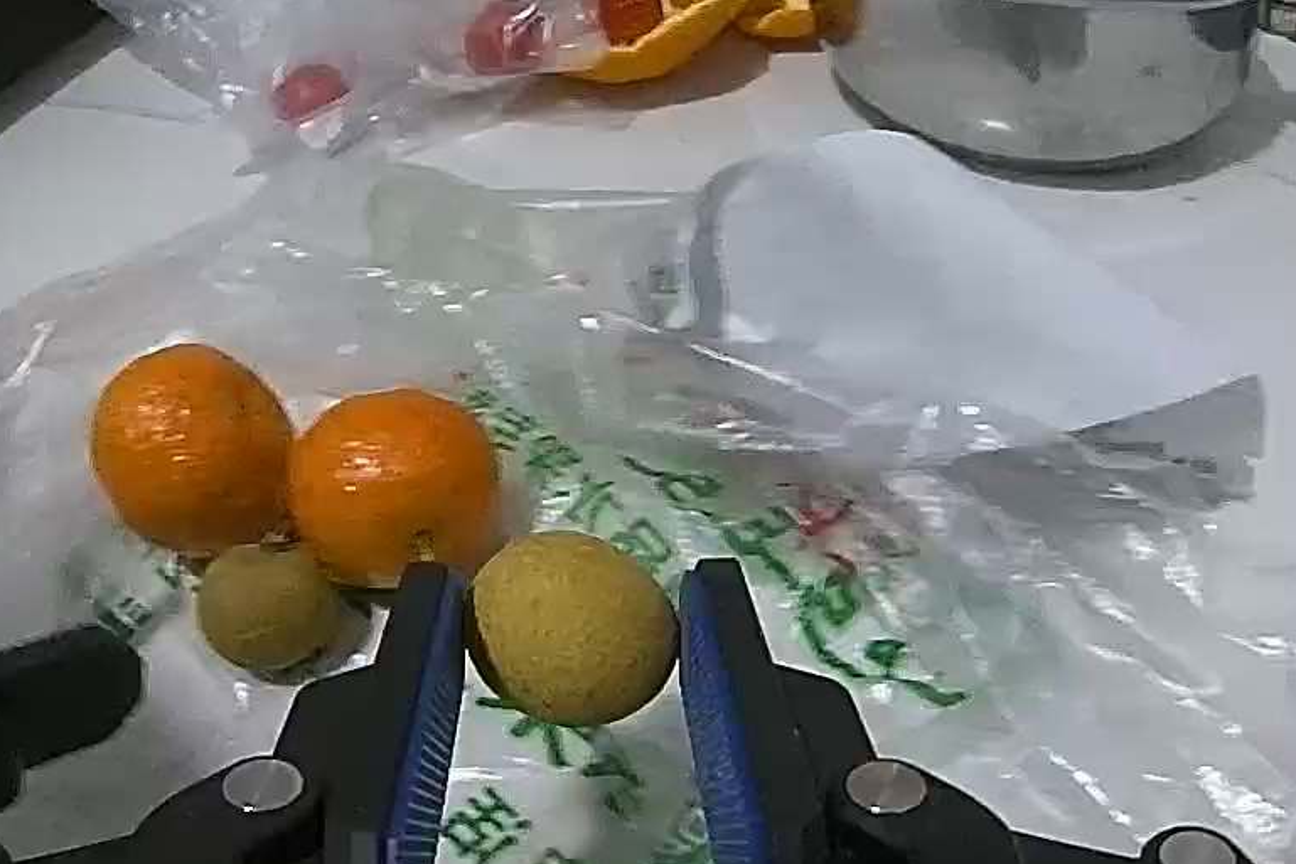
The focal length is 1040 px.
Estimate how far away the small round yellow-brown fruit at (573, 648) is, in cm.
12.1
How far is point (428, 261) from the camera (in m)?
0.205
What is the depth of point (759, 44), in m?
0.375
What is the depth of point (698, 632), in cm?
10.6
